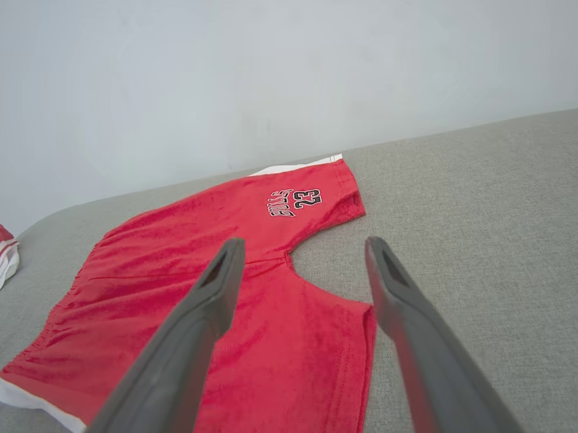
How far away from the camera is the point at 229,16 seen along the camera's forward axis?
490 mm

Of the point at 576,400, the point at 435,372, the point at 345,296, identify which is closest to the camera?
the point at 435,372

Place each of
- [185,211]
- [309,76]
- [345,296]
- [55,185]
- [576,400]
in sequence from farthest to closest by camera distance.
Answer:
[55,185]
[309,76]
[185,211]
[345,296]
[576,400]

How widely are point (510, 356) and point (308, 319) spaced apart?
0.425 feet

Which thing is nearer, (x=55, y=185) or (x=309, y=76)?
(x=309, y=76)

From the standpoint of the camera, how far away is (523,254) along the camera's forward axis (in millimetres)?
210

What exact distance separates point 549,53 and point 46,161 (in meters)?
1.053

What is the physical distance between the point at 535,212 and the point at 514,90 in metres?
0.362

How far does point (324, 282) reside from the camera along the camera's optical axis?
24.6cm

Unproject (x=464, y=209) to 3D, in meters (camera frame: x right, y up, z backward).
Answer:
(0.158, 0.007, -0.260)

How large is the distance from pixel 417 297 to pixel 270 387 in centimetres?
15.7

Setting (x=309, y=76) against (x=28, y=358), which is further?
(x=309, y=76)

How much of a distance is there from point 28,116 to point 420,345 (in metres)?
0.890

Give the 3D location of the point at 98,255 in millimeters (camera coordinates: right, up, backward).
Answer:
(-195, -40, -322)

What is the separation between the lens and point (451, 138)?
1.226 feet

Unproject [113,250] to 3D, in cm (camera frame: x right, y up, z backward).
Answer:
(-18.0, -3.5, -32.3)

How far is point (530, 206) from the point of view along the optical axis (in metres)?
0.241

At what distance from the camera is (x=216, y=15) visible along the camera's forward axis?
492 mm

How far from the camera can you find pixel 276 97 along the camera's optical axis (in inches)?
22.11

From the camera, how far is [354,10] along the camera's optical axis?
0.452 meters

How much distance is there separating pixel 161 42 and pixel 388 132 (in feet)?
1.431

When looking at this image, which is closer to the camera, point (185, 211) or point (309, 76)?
point (185, 211)

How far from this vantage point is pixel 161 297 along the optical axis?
0.899 feet
